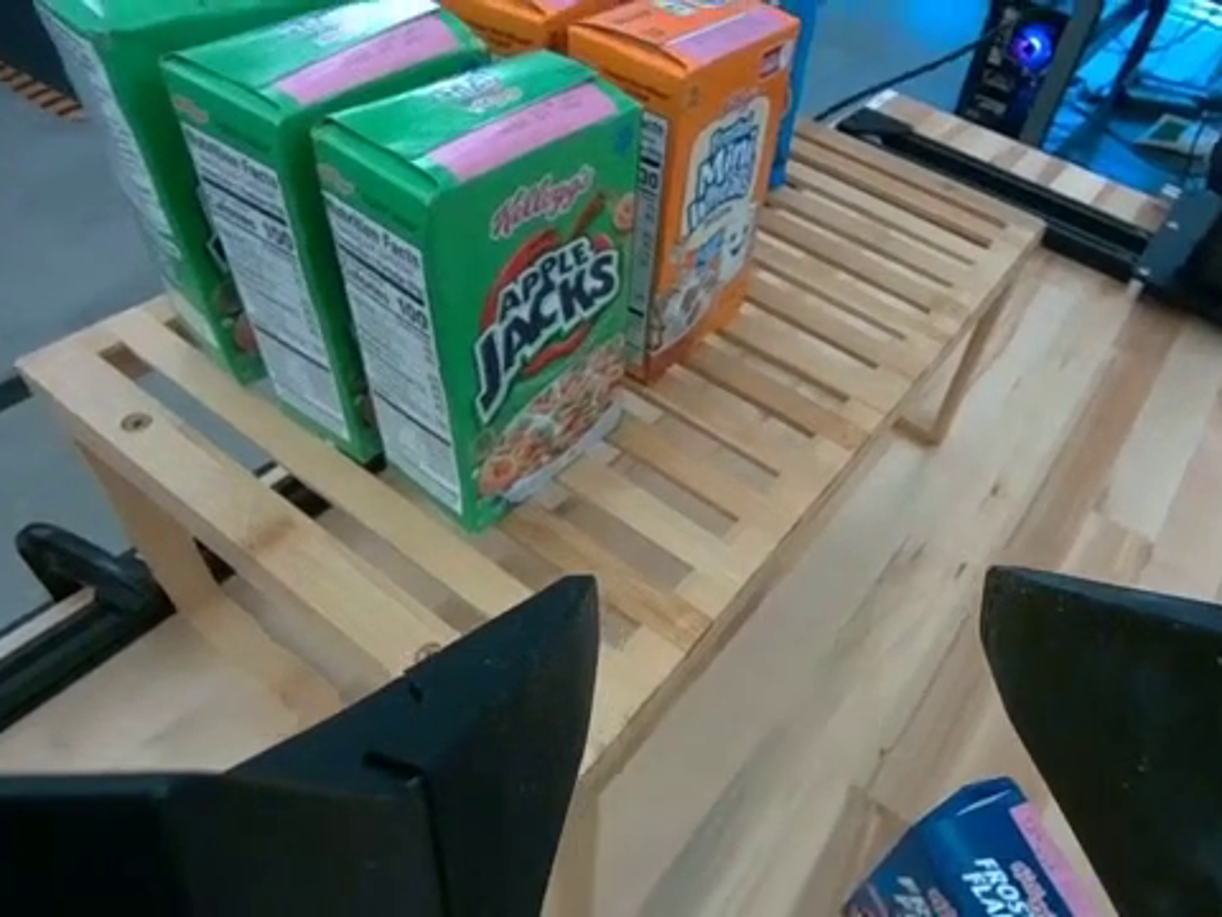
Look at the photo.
**Question:** What horizontal direction, left or right, takes the orange box @ (696,54) to the green cereal box @ (482,166) in this picture?
**Answer:** Left.

**Question:** Check this for me: is the green cereal box @ (482,166) wider than 20 centimetres? (Y/N)
**Answer:** N.

**Question:** Which horizontal direction does the blue box @ (973,864) take toward the green cereal box @ (482,166) in this image, right or left?
**Answer:** Left.

**Question:** is the green cereal box @ (482,166) farther from the camera than the blue box @ (973,864) or closer? one word please
**Answer:** Closer.

**Question:** Is the blue box @ (973,864) down or up from the green cereal box @ (482,166) as it appears in the image?
**Answer:** Down.

